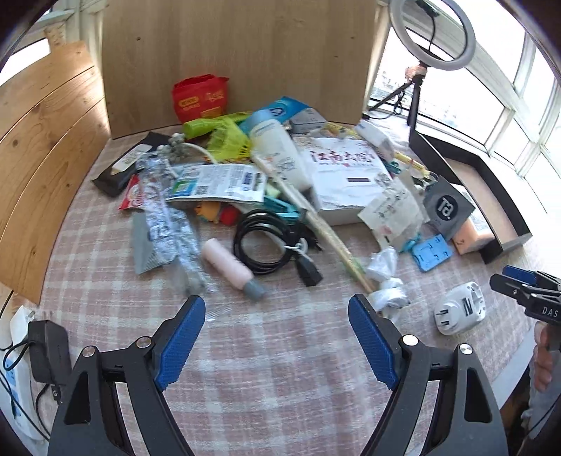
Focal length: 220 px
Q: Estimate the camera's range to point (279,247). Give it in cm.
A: About 21.9 cm
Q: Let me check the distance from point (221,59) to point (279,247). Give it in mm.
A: About 349 mm
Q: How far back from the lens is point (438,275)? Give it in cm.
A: About 21.9 cm
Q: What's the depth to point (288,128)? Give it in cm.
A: About 31.8 cm
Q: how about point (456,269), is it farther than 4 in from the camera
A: Yes
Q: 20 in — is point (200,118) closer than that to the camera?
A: Yes
